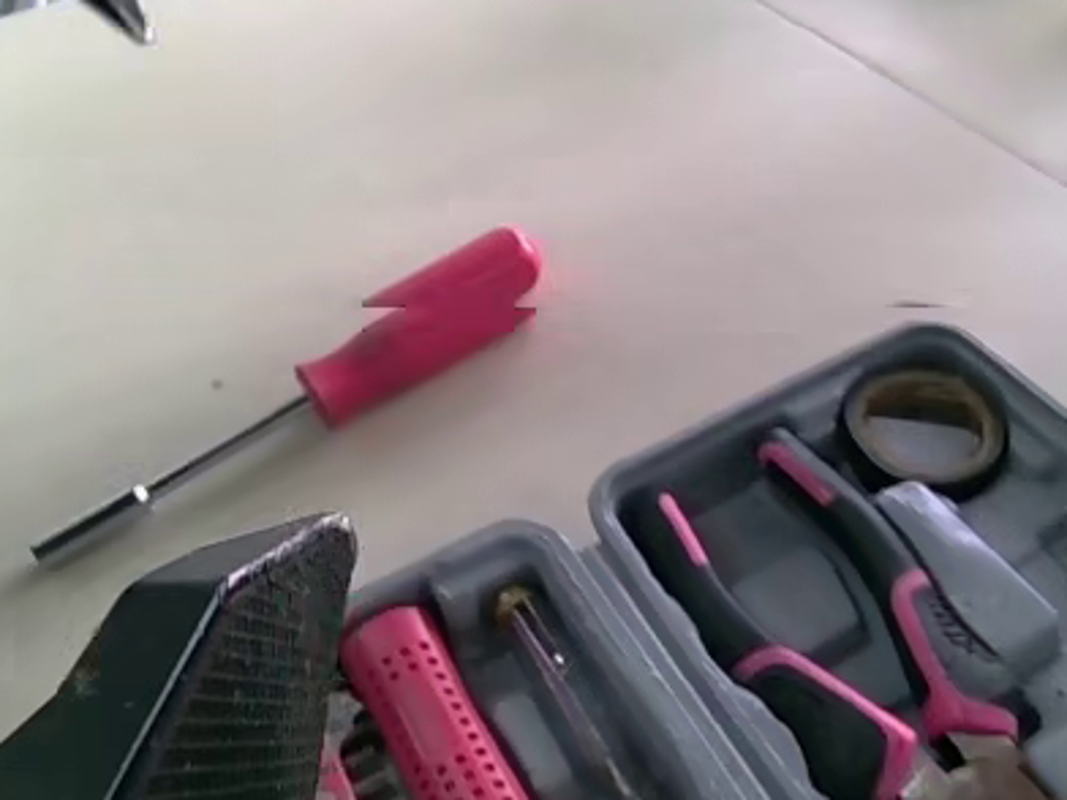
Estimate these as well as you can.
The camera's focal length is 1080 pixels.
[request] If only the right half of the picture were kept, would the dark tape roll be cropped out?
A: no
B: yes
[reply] A
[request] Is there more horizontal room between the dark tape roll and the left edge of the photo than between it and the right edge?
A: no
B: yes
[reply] B
